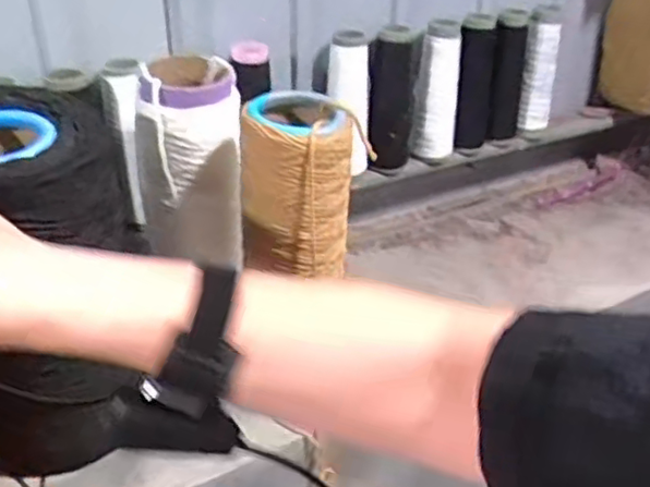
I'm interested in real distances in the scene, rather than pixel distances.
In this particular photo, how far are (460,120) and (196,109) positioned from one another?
442mm

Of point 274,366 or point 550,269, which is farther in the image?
point 550,269

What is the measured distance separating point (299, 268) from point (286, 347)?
0.236 meters

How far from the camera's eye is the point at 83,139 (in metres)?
0.473

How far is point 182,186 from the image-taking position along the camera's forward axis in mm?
602

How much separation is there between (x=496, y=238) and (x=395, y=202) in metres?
0.147

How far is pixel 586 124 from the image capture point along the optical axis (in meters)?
1.017

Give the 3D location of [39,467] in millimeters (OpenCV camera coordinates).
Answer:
(-237, 187, 584)

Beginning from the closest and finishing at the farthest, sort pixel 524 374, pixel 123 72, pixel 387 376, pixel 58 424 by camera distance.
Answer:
1. pixel 524 374
2. pixel 387 376
3. pixel 58 424
4. pixel 123 72

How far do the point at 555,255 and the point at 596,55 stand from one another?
0.327 m

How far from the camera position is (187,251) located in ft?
2.131

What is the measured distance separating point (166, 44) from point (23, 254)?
0.410 metres

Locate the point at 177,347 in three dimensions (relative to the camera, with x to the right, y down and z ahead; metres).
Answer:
(-0.070, 0.049, 0.333)

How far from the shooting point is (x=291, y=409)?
1.153 feet

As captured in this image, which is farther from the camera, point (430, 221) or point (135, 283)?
point (430, 221)

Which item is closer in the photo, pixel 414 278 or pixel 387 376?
pixel 387 376

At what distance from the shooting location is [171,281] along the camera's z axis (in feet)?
1.152

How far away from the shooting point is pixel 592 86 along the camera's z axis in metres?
1.065

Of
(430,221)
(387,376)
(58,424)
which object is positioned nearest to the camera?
(387,376)

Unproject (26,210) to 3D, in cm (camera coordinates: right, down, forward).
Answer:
(-18.7, -2.1, 44.2)

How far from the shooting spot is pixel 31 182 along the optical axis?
43.5cm

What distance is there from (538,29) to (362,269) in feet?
1.257

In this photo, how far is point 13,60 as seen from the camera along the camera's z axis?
0.621 meters
